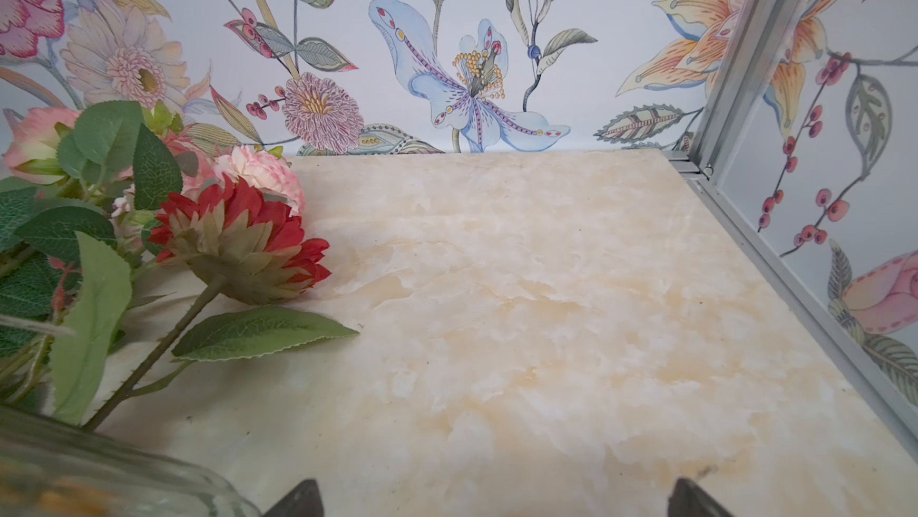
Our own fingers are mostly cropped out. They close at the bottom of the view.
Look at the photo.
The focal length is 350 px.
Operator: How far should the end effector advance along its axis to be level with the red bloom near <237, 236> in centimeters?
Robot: 13.0 cm.
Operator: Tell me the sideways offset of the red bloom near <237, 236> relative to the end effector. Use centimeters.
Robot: 14.6 cm left.
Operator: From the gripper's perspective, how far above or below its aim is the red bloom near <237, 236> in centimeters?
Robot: 3.1 cm up.
